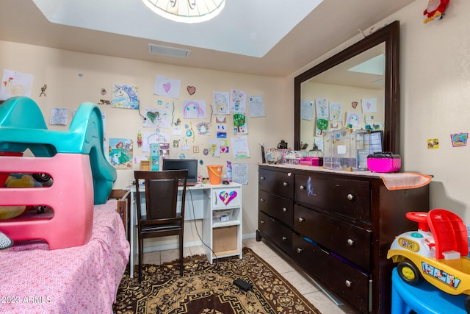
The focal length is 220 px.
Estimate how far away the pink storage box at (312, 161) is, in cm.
216.4
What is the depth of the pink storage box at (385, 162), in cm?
144.5
